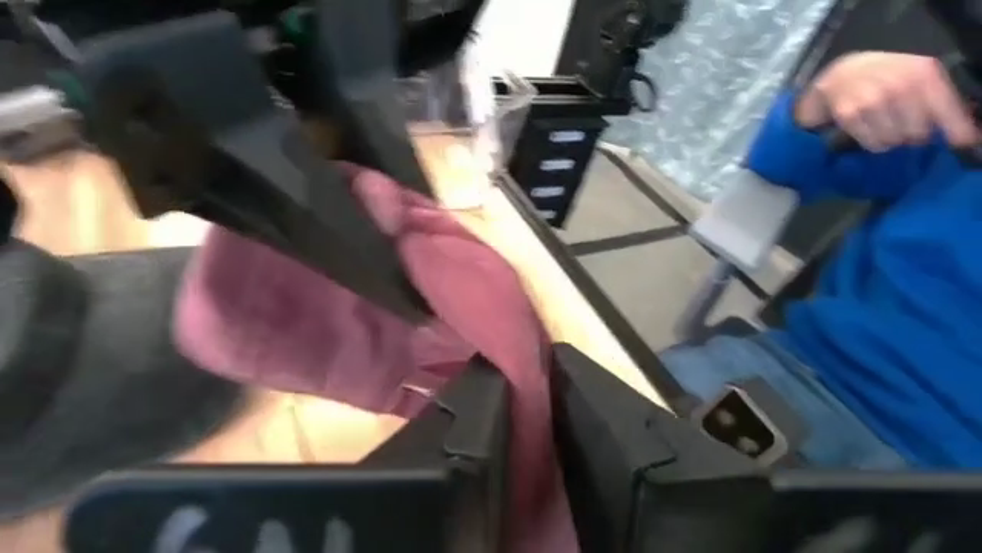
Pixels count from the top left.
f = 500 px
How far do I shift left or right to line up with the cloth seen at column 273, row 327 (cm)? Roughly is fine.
7 cm left.
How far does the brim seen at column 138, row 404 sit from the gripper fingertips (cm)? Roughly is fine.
22 cm.
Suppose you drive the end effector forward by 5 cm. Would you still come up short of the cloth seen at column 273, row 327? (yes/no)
No.
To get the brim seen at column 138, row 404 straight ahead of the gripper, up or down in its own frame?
Down.
